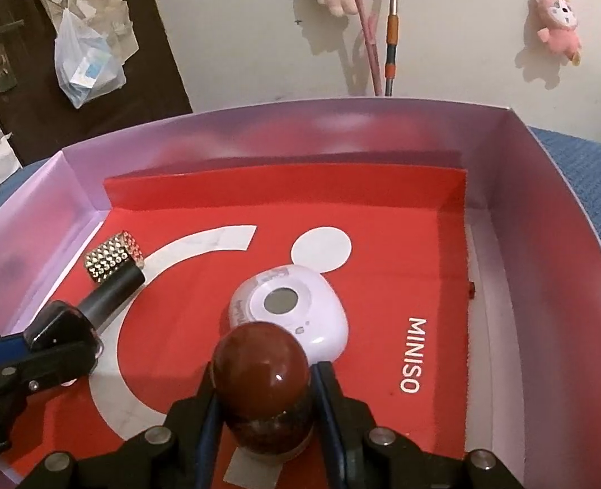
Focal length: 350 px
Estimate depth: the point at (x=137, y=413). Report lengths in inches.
5.0in from the camera.
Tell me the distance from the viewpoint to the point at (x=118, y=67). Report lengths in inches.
31.6in.
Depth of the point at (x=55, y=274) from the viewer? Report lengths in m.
I'd say 0.214m.
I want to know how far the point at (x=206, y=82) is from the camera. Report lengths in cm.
Depth: 129.3cm.
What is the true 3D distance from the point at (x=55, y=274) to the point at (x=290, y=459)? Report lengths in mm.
Best guess: 223mm.
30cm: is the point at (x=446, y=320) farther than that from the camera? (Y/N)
N.
